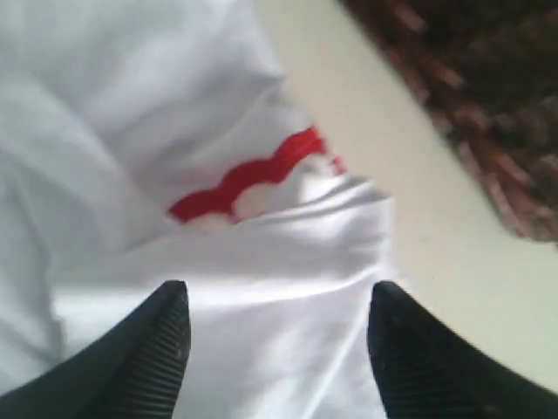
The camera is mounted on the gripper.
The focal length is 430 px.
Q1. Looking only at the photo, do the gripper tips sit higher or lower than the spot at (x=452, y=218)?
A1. In the photo, the gripper tips appear lower than the spot at (x=452, y=218).

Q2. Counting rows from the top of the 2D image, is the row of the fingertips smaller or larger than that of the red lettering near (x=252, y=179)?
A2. The row number is larger for the fingertips.

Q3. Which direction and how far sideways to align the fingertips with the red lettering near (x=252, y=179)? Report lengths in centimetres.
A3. Estimate: 1.3 centimetres to the left.

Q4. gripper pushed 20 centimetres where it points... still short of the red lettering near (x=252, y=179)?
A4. no

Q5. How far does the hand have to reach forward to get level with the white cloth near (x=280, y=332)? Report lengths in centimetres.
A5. Roughly 7.8 centimetres.

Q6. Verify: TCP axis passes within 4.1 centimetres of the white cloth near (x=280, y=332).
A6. no

